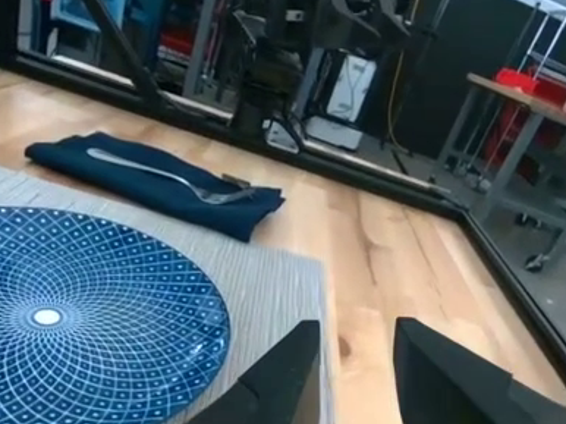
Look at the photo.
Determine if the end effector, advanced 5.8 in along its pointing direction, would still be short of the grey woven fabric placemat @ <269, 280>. Yes
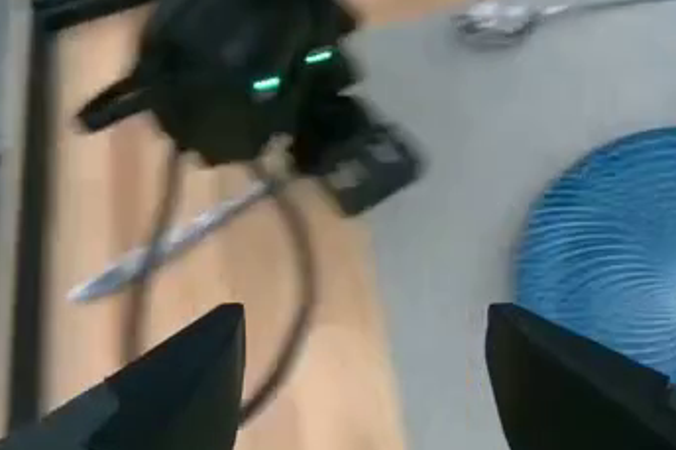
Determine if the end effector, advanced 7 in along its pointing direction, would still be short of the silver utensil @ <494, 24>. Yes
